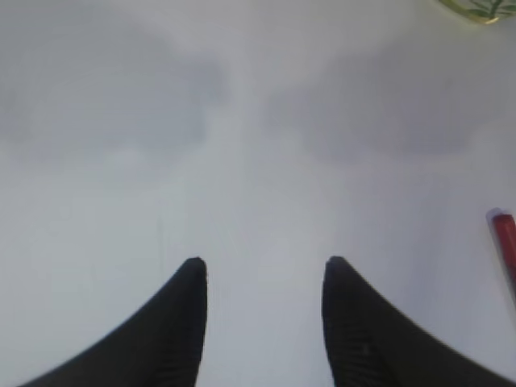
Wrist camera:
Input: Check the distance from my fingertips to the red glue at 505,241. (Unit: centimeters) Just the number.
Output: 20.8
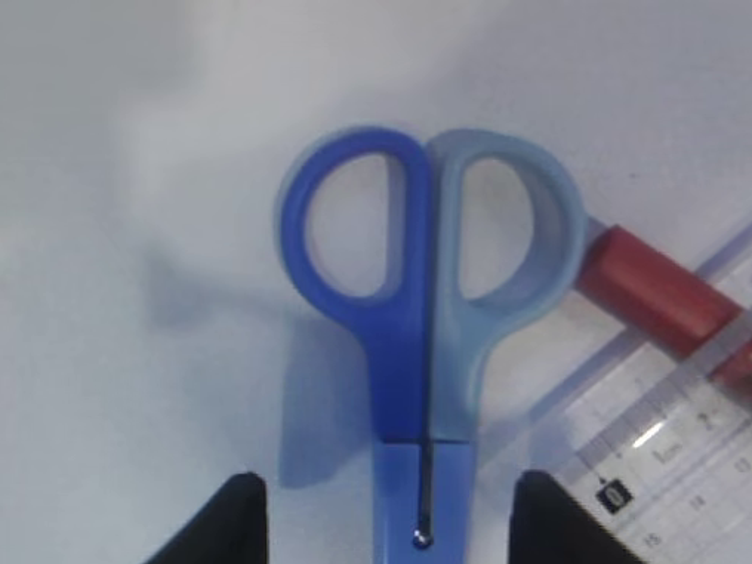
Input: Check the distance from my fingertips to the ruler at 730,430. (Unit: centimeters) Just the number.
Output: 6.3
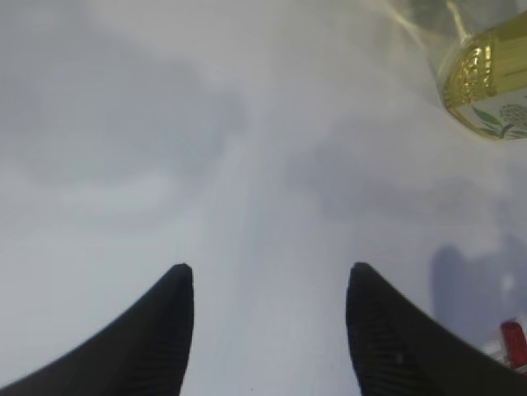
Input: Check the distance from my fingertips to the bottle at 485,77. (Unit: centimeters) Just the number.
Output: 18.3
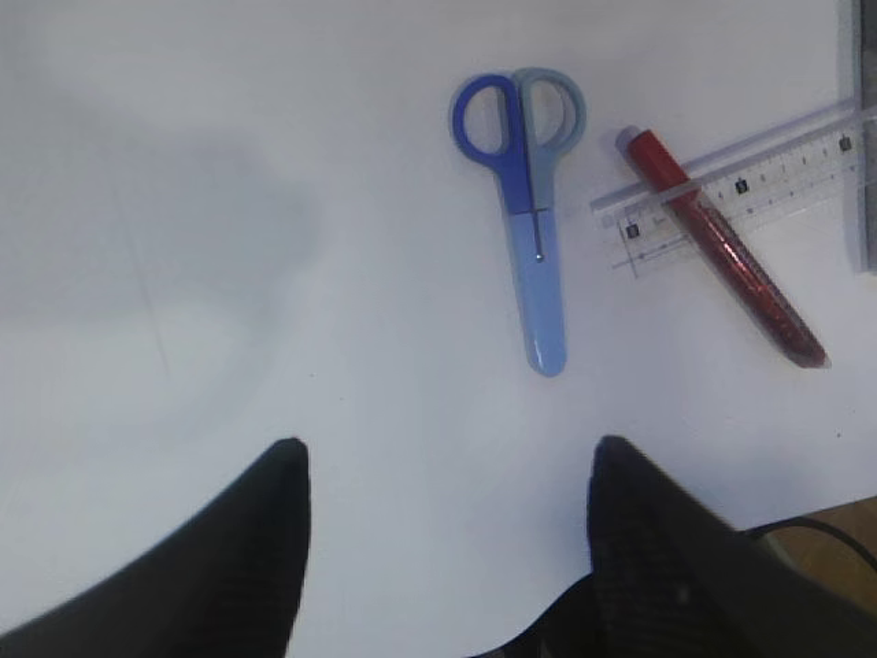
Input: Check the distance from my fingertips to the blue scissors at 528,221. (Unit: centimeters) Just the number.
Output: 16.4
